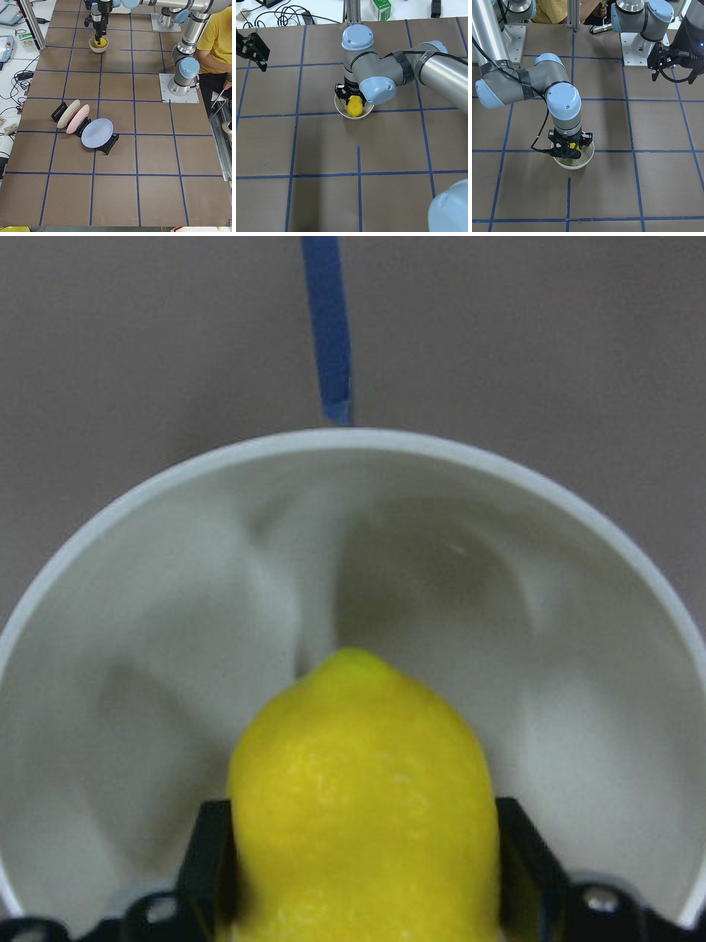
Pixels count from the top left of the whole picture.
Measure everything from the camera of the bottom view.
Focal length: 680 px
<question>I need to know whether the bowl near (141, 663) is less than 0.05 m from the hand's fingertips.</question>
<answer>No.</answer>
<question>What translation, sideways and vertical only, points the jaws at the lemon near (356, 802)? A rough figure will do.</question>
<answer>Left 0.00 m, then up 0.02 m.</answer>
